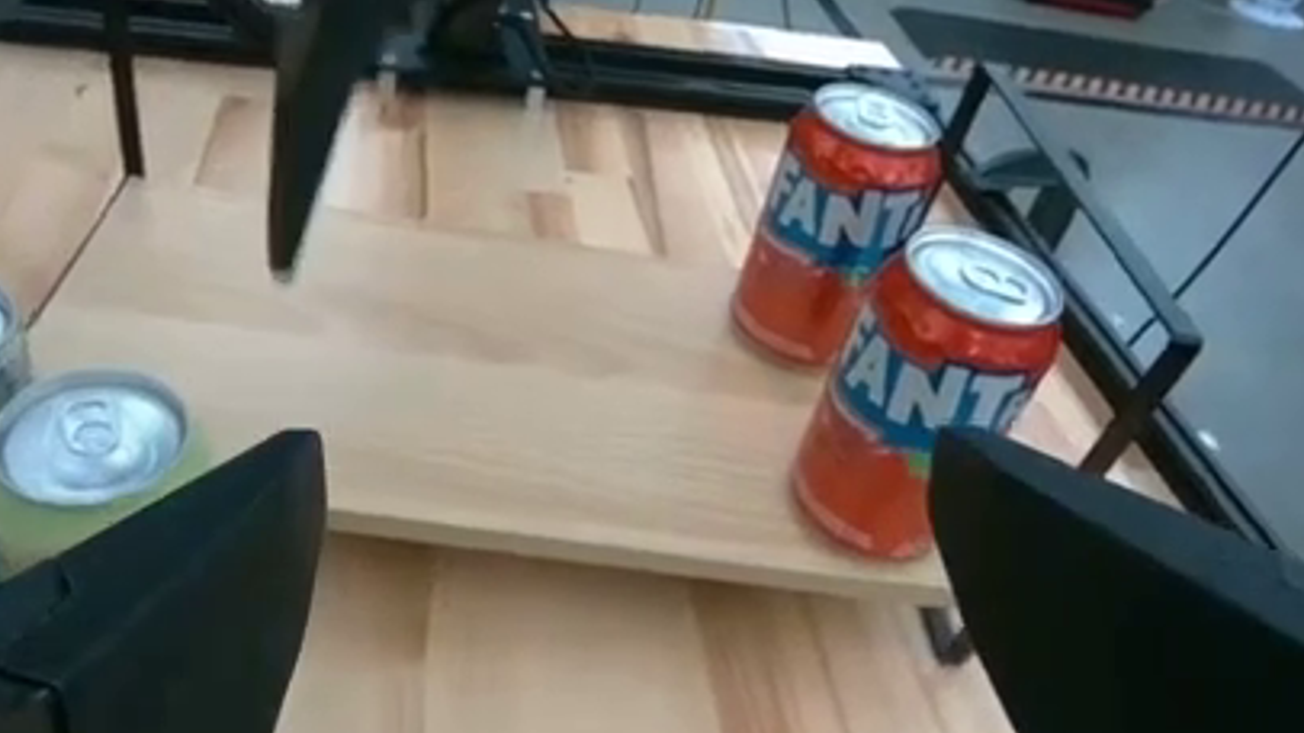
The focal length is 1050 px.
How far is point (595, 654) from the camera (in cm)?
40.4
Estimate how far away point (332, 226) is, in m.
0.520
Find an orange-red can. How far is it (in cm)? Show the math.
Position in the image: (859, 165)
Opposite edges: (794, 362), (886, 91)
Span in pixels = sqrt((886 - 794)^2 + (362 - 91)^2) = 286 px
True span: about 12.8 cm
Depth = focal length * true span / span in pixels = 1050 * 12.8 / 286 = 47.0 cm
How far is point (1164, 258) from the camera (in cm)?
236.3
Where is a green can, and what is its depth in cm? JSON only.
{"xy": [94, 445], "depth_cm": 29.5}
